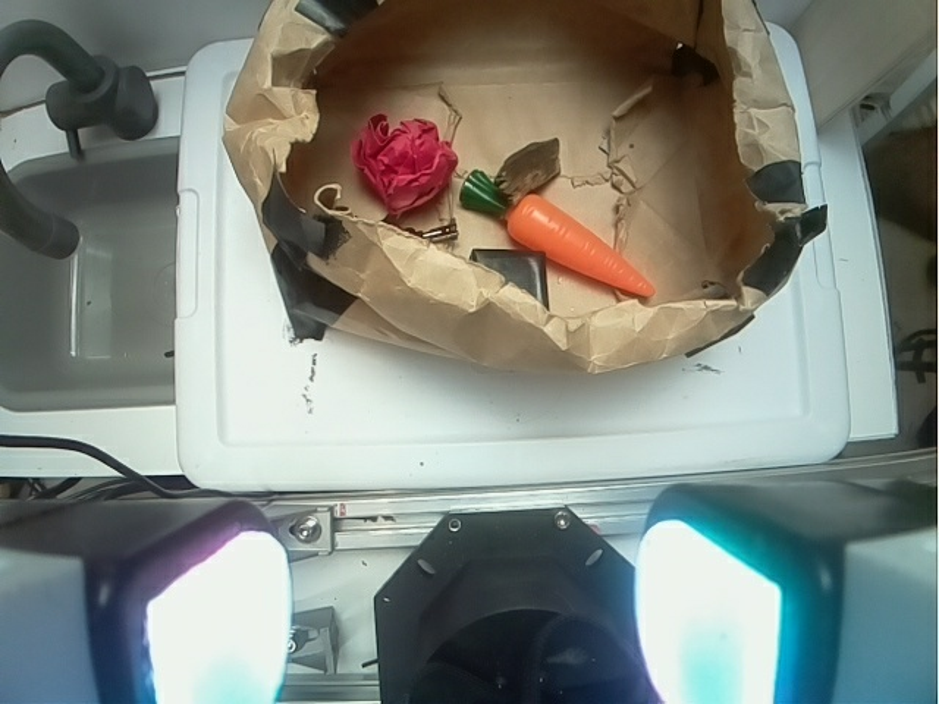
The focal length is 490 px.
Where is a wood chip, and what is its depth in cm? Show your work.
Pixel: (531, 165)
Opposite edges: (520, 150), (542, 187)
Size in pixels = sqrt((542 - 520)^2 + (187 - 150)^2) = 43 px
Actual size: about 2.7 cm
Depth = focal length * actual size / size in pixels = 490 * 2.7 / 43 = 30.8 cm
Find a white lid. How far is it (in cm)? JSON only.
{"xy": [514, 398], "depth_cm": 28.9}
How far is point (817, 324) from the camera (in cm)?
29.2
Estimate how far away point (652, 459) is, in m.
0.286
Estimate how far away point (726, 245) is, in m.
0.280
